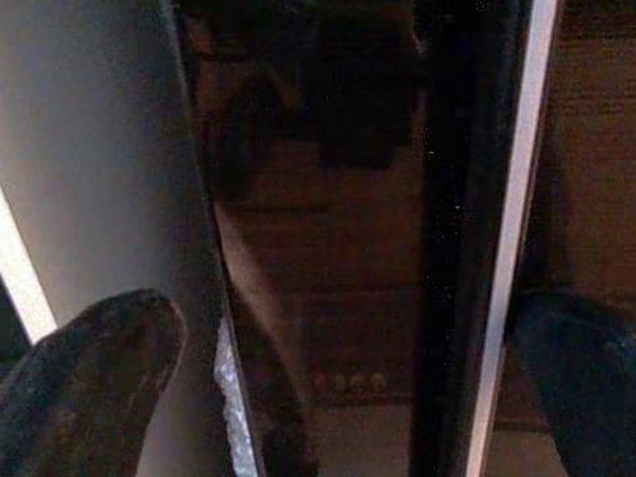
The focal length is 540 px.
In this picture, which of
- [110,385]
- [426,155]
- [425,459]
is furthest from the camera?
[425,459]

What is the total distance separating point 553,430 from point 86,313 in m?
0.077

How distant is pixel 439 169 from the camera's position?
96mm

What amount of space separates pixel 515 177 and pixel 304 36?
0.040 m

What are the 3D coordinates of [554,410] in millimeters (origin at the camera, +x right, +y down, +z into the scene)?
(39, 28, 86)

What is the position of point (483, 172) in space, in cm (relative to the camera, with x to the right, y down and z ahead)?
(2.8, -1.1, 9.0)

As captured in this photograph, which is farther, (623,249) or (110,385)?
(623,249)

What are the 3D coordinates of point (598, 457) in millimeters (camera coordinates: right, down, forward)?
(40, 31, 74)

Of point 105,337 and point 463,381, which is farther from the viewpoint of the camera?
point 463,381

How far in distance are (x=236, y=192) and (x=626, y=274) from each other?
3.05 inches

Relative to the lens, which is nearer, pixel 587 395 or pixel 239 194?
pixel 587 395

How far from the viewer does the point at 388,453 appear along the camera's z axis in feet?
0.460

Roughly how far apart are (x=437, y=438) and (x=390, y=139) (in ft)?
0.261

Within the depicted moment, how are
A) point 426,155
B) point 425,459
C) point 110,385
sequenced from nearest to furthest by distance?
point 110,385, point 426,155, point 425,459

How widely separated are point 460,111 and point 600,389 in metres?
0.048

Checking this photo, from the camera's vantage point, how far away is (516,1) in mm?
76

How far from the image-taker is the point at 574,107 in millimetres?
91

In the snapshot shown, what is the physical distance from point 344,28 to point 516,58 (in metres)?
0.027

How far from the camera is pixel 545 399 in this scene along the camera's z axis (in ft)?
0.293

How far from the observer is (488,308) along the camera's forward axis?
0.099m

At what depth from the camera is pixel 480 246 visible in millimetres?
97

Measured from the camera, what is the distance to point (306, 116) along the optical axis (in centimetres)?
9.3

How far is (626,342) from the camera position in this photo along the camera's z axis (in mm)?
70
